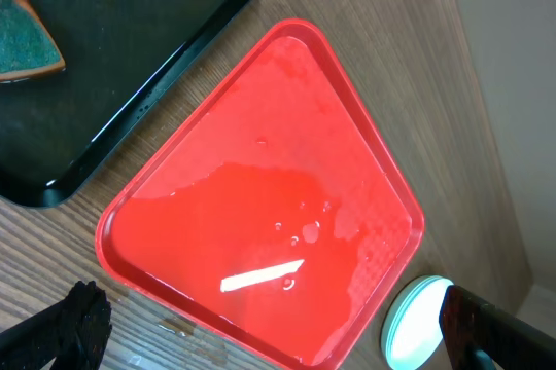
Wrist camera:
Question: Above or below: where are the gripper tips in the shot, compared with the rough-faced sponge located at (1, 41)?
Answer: below

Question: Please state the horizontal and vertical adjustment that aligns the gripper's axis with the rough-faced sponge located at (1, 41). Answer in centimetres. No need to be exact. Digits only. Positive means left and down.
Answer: [16, -6]

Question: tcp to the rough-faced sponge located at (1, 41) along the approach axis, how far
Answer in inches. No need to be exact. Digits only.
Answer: 6

